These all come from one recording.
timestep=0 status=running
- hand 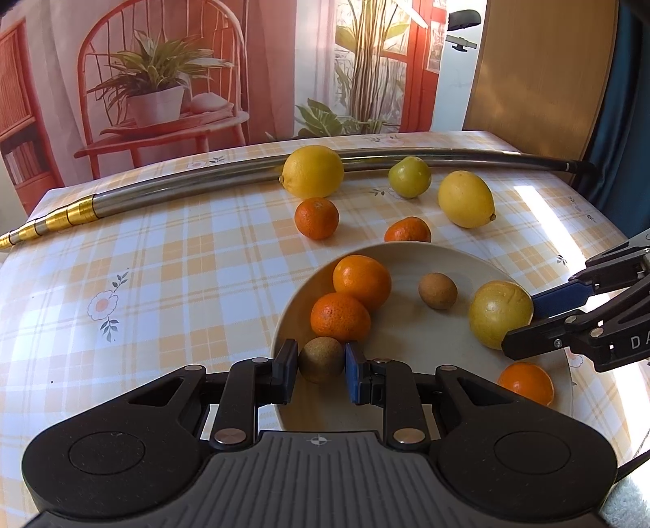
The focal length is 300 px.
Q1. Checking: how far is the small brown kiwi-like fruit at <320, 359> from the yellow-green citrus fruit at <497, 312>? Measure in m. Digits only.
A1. 0.117

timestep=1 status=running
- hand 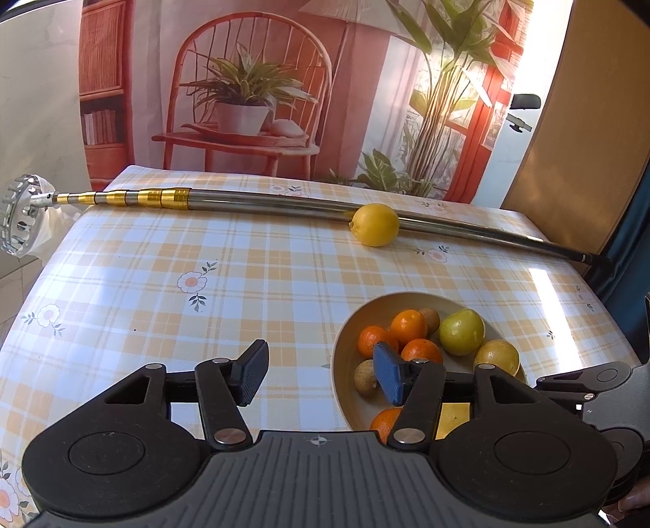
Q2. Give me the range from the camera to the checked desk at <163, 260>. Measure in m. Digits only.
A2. 0.308

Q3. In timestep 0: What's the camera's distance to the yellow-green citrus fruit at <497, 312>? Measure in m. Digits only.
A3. 0.168

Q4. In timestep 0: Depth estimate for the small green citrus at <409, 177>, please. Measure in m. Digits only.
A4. 0.297

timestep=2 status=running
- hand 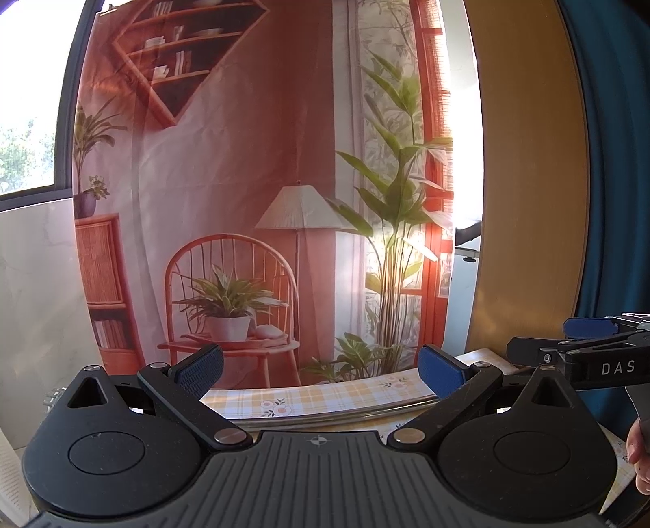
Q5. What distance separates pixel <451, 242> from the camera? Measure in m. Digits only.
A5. 0.901

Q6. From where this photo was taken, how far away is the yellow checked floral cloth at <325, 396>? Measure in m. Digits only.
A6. 0.623

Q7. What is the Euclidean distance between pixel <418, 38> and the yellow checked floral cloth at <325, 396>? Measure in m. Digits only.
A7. 1.074

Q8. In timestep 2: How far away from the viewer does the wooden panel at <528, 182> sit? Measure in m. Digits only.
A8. 0.633

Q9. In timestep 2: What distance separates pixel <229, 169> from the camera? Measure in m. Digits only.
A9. 0.781

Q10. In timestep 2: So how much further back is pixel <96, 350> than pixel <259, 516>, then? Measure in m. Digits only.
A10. 0.948

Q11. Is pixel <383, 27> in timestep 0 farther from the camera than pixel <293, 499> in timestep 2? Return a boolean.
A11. True

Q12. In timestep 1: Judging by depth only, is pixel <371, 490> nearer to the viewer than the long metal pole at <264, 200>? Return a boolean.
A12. True

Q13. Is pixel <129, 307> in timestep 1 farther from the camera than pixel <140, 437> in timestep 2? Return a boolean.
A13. True

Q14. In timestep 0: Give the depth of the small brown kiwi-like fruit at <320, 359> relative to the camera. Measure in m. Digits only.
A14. 0.139

